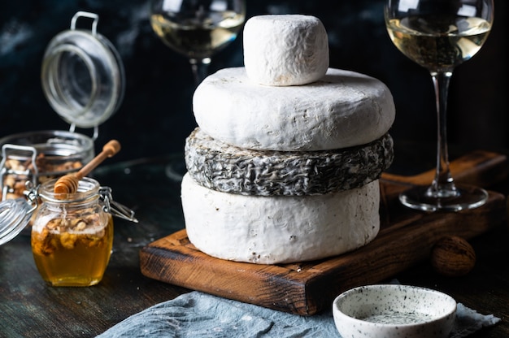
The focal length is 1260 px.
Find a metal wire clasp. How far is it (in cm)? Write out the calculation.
Location: (115, 205)
Opposite edges: (99, 191), (137, 222)
Size in pixels = sqrt((137 - 99)^2 + (222 - 191)^2) = 49 px
Physical size ≈ 4.2 cm
Distance from the camera = focal length * physical size / size in pixels = 1260 * 4.2 / 49 = 108.0 cm
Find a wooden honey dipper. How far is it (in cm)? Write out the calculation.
Location: (76, 177)
Opposite edges: (54, 192), (119, 143)
Size in pixels = sqrt((119 - 54)^2 + (192 - 143)^2) = 81 px
Physical size ≈ 6.8 cm
Distance from the camera = focal length * physical size / size in pixels = 1260 * 6.8 / 81 = 105.8 cm
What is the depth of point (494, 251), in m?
1.086
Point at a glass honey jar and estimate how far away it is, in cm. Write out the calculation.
Location: (74, 233)
Opposite edges: (63, 285), (85, 177)
Size in pixels = sqrt((85 - 63)^2 + (285 - 177)^2) = 110 px
Physical size ≈ 9.1 cm
Distance from the camera = focal length * physical size / size in pixels = 1260 * 9.1 / 110 = 104.2 cm
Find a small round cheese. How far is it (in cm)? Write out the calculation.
Location: (284, 166)
Opposite edges: (186, 165), (388, 166)
Size in pixels = sqrt((388 - 186)^2 + (166 - 165)^2) = 202 px
Physical size ≈ 15.7 cm
Distance from the camera = focal length * physical size / size in pixels = 1260 * 15.7 / 202 = 97.9 cm
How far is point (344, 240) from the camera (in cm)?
100.9
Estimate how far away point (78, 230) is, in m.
1.030
